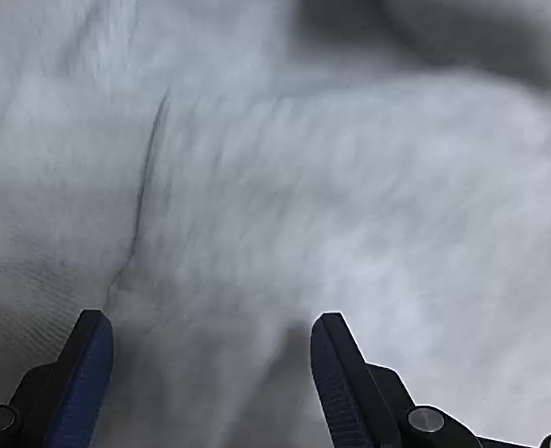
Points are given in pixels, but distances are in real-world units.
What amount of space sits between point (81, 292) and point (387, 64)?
0.137 m

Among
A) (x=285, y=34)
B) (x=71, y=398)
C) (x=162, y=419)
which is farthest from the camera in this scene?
(x=285, y=34)

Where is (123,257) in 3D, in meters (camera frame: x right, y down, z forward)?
(-0.049, 0.011, 0.153)

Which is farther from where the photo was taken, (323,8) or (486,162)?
(323,8)

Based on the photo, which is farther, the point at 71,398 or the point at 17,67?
the point at 17,67

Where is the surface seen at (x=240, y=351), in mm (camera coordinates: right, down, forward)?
(-9, 36, 136)

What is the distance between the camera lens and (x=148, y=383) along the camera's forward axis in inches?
5.27

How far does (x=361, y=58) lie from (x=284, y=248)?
8.4 centimetres

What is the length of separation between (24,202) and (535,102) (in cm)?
19.7

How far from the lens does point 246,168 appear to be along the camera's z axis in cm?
15.6

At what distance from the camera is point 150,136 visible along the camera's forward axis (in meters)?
0.170

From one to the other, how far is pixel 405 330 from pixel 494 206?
1.89 inches

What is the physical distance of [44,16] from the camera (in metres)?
0.211

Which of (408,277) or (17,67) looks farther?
(17,67)

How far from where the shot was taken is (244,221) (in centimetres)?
15.1

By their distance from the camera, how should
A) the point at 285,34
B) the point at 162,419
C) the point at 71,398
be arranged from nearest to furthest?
the point at 71,398, the point at 162,419, the point at 285,34

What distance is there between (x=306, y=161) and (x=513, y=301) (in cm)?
7.8

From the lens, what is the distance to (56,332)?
14.4 centimetres

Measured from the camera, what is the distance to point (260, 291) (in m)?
0.142

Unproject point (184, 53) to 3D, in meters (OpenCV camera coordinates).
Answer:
(-0.035, -0.068, 0.185)

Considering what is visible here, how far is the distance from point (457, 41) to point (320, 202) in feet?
0.284

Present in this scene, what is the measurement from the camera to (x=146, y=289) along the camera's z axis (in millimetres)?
147

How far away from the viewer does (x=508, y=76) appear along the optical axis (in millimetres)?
172
